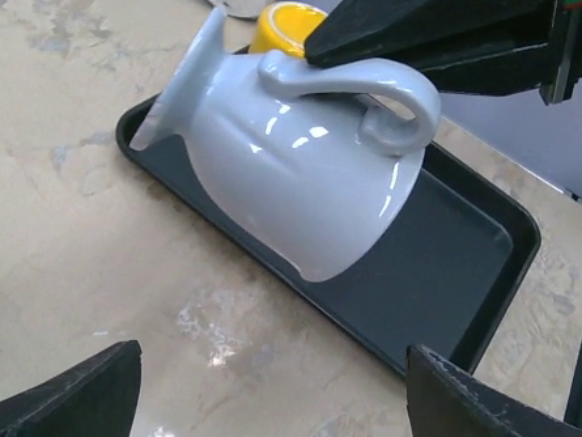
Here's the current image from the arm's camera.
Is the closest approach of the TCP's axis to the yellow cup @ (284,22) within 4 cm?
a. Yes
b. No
b

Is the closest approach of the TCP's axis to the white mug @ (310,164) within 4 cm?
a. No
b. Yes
b

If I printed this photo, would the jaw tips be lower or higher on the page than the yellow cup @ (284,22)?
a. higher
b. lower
b

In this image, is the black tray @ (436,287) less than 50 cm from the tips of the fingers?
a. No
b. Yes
b

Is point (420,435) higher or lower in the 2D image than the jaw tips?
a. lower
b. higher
a

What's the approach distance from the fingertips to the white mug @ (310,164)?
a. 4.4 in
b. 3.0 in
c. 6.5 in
b

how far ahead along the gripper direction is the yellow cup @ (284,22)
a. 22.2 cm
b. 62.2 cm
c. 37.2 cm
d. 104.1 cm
c

